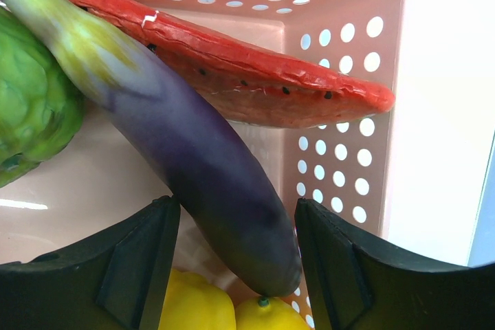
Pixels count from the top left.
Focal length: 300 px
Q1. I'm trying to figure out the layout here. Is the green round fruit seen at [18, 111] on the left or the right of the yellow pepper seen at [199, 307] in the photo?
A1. left

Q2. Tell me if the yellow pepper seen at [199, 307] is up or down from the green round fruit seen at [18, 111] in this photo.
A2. down

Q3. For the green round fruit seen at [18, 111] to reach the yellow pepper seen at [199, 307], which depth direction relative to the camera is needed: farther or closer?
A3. farther

